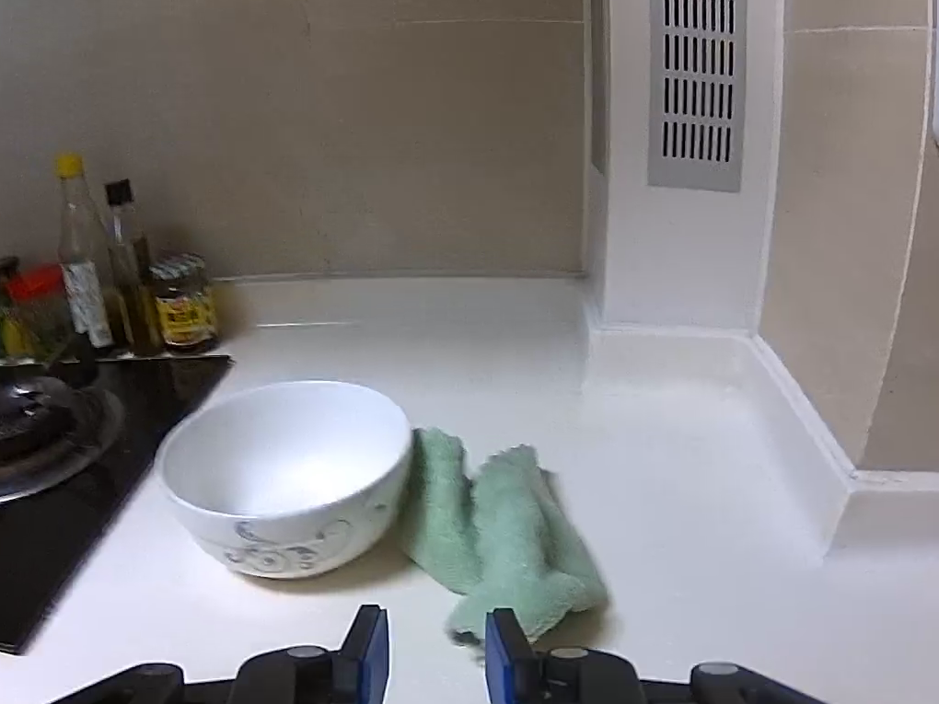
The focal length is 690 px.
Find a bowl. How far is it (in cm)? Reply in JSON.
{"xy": [286, 474], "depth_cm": 42.9}
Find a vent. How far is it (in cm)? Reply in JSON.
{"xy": [695, 26], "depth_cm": 43.5}
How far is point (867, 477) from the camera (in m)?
0.369
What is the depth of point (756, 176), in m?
0.492
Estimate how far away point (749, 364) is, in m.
0.544
